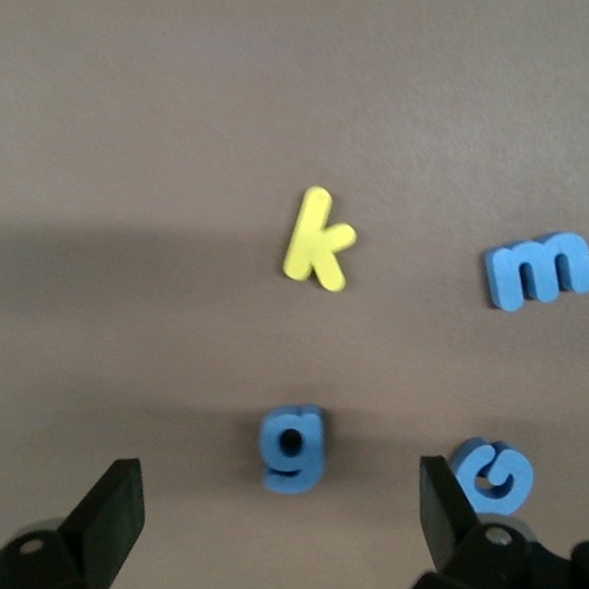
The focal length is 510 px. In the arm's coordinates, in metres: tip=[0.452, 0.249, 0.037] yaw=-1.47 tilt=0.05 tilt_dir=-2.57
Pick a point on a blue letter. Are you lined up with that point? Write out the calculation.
Blue letter: at (293, 429)
Spot straight below the gripper: (284, 430)
Gap right in the image ≈ 0.003 m
Gap up in the image ≈ -0.002 m
Image right, in the arm's axes = (cos(yaw), sin(yaw)) = (cos(-1.47), sin(-1.47)) = (0.101, -0.995)
Image up, in the arm's axes = (-sin(yaw), cos(yaw)) = (0.995, 0.101)
Move = gap right × image right + gap up × image up = 0.003 × (0.101, -0.995) + (-0.002) × (0.995, 0.101) = (-0.002, -0.003) m
New position = tip + move = (0.452, 0.249) + (-0.002, -0.003) = (0.450, 0.246) m
Length of the move = √((-0.002)² + (-0.003)²) = 0.004 m
Lined up (within 0.02 m)? 0.004 < 0.02, so yes
